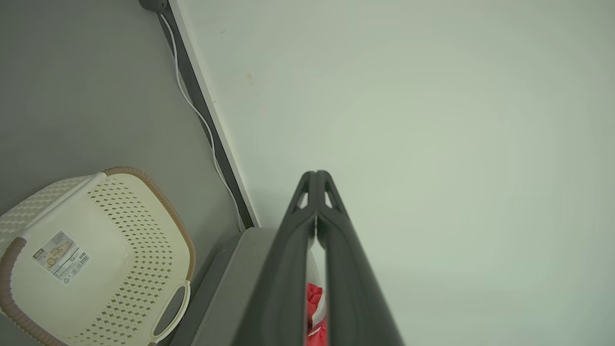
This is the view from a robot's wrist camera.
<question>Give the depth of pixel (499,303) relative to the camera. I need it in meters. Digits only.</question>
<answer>0.549</answer>
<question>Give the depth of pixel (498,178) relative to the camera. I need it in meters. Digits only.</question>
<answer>0.397</answer>
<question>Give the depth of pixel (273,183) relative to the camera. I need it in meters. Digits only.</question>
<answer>0.543</answer>
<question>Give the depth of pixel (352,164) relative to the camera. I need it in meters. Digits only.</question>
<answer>0.460</answer>
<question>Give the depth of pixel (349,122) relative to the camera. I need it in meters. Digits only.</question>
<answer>0.419</answer>
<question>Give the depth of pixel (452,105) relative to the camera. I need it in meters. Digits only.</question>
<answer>0.361</answer>
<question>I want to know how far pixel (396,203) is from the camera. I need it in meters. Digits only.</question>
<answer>0.480</answer>
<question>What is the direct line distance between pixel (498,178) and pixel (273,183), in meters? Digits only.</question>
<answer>0.434</answer>
